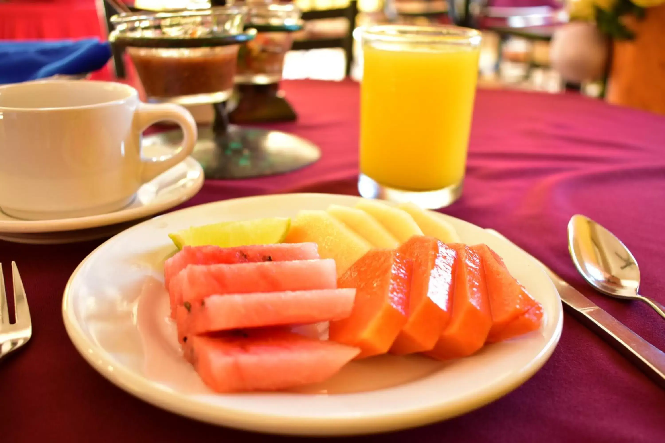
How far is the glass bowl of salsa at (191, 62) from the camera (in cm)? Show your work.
Edge pixels: (108, 41), (255, 31)
True size: about 9.8 cm
Size in the image = sqrt((255 - 108)^2 + (41 - 31)^2) = 147 px
Focal length: about 660 px
Depth = focal length * true size / size in the image = 660 * 9.8 / 147 = 44.0 cm
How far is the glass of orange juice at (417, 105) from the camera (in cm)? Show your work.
Edge pixels: (421, 26), (421, 207)
True size: about 10.8 cm
Size in the image = 207 - 26 = 181 px
Depth = focal length * true size / size in the image = 660 * 10.8 / 181 = 39.4 cm
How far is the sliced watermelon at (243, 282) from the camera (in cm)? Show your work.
Edge pixels: (170, 285), (335, 274)
True size: about 6.6 cm
Size in the image = sqrt((335 - 170)^2 + (285 - 274)^2) = 165 px
Depth = focal length * true size / size in the image = 660 * 6.6 / 165 = 26.4 cm
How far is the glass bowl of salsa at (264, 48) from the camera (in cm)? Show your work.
Edge pixels: (278, 3), (261, 84)
True size: about 6.6 cm
Size in the image = sqrt((278 - 261)^2 + (84 - 3)^2) = 83 px
Depth = focal length * true size / size in the image = 660 * 6.6 / 83 = 52.5 cm
